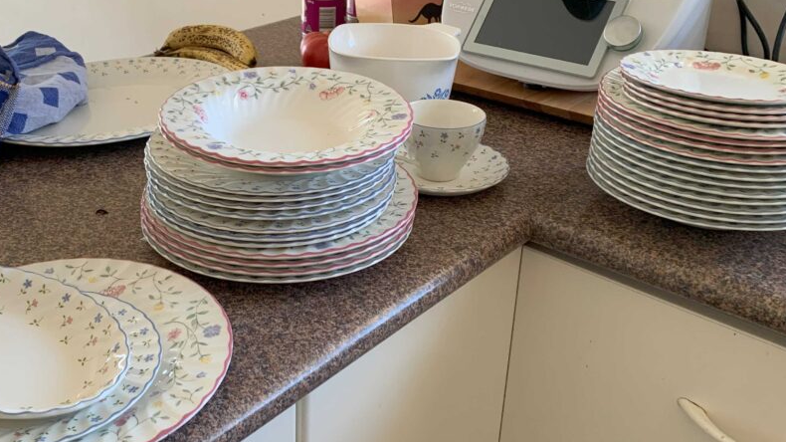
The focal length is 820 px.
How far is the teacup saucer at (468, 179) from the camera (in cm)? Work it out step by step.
Edges: (399, 164), (507, 160)
Actual size ≈ 11.1 cm
Size in the image = sqrt((507 - 399)^2 + (164 - 160)^2) = 108 px
Depth = focal length * actual size / size in the image = 820 * 11.1 / 108 = 84.3 cm
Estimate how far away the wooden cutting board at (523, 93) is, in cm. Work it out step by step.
Edges: (454, 77), (593, 109)
Actual size ≈ 18.0 cm
Size in the image = sqrt((593 - 454)^2 + (109 - 77)^2) = 143 px
Depth = focal length * actual size / size in the image = 820 * 18.0 / 143 = 103.2 cm
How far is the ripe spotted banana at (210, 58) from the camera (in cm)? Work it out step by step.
Edges: (157, 51), (249, 68)
Actual size ≈ 12.9 cm
Size in the image = sqrt((249 - 157)^2 + (68 - 51)^2) = 94 px
Depth = focal length * actual size / size in the image = 820 * 12.9 / 94 = 112.5 cm
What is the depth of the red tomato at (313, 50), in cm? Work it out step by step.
Edges: (314, 31), (314, 67)
Actual size ≈ 4.8 cm
Size in the image = 67 - 31 = 36 px
Depth = focal length * actual size / size in the image = 820 * 4.8 / 36 = 109.3 cm
